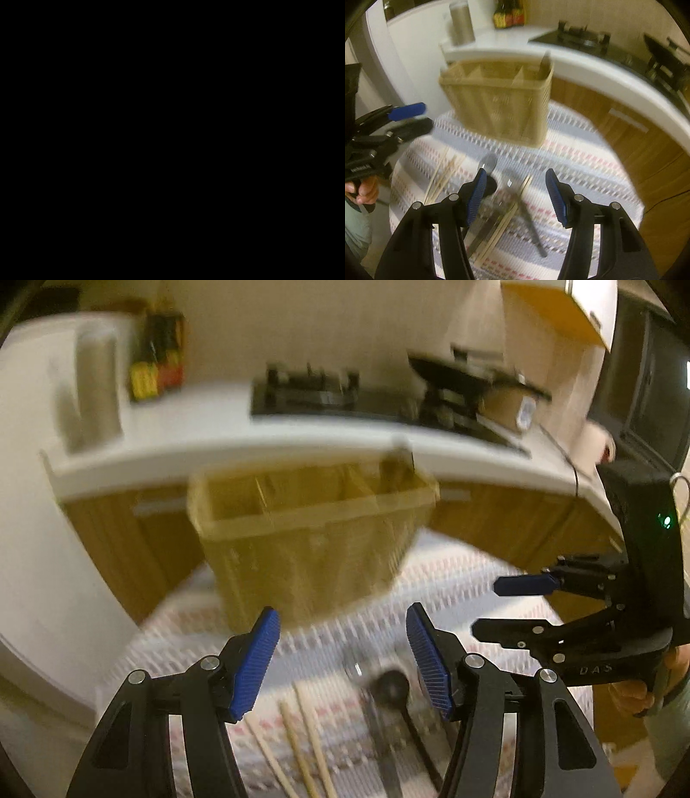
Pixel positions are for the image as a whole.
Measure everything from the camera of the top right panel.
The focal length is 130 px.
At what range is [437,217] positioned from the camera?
0.201 ft

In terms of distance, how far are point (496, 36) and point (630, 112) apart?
0.55 meters

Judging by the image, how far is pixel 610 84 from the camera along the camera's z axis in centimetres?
22.6

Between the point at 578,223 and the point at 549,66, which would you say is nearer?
the point at 578,223

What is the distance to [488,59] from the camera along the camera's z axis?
0.644 ft

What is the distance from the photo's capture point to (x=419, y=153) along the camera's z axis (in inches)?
11.11

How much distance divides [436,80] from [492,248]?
0.60 metres

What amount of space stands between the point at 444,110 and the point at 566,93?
539 millimetres

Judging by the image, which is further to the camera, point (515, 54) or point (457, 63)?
point (515, 54)

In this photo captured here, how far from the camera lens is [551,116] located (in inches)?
11.57

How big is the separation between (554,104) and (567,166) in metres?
0.16

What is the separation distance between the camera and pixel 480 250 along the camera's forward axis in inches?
6.36

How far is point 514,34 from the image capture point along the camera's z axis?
1.359 ft

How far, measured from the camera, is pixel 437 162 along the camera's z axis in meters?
0.26

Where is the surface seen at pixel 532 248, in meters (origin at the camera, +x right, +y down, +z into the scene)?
(0.025, 0.172, 0.160)

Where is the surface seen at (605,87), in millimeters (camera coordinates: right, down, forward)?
(203, -121, 240)
